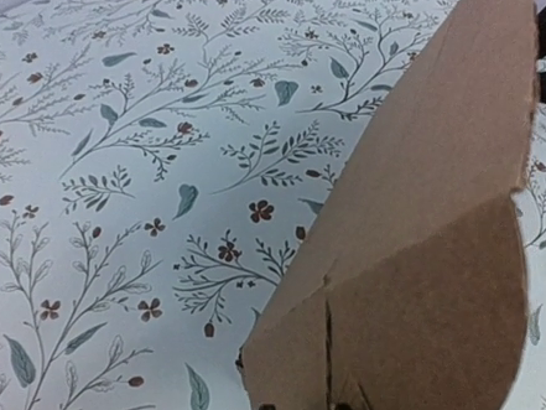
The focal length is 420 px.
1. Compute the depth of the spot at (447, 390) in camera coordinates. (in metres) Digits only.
0.062
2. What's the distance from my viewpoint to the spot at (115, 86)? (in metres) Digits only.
0.335
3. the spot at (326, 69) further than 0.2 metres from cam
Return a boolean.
true
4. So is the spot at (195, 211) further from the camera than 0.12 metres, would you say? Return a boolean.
true
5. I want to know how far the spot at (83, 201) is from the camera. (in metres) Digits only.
0.266
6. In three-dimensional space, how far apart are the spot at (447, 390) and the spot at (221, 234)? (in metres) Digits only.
0.207
